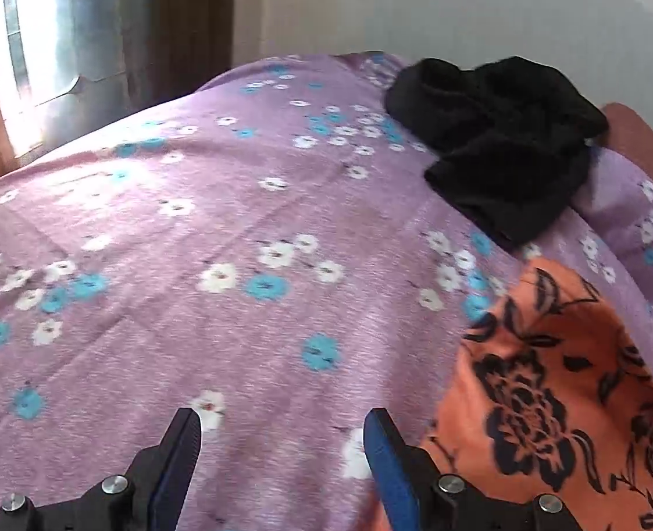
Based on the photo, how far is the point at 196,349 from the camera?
6.64 inches

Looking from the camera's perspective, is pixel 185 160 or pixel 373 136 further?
pixel 373 136

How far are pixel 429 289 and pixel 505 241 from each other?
4.88 inches

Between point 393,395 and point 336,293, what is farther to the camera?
point 336,293

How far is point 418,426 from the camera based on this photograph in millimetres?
163

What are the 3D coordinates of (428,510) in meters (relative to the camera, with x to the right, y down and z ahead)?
(0.025, 0.053, 0.064)

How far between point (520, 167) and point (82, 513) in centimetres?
40.7

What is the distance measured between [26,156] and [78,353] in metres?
0.663

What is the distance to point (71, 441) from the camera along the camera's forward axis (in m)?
0.116

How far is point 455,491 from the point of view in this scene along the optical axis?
0.219 feet

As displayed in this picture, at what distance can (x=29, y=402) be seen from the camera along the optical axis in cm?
12.1

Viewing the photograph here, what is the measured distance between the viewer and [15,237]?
0.650 ft

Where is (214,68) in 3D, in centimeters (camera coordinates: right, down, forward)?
(-26.9, -53.1, 80.2)

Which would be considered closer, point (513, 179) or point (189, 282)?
point (189, 282)

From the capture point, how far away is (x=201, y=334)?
0.176m

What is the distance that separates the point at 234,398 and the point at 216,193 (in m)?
0.172

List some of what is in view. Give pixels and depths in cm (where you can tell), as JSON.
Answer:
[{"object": "bright window", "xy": [31, 35]}, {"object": "crumpled black garment", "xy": [502, 145], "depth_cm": 31.5}, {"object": "purple floral bedsheet", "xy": [165, 285], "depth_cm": 19.5}]

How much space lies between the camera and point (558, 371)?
0.565ft
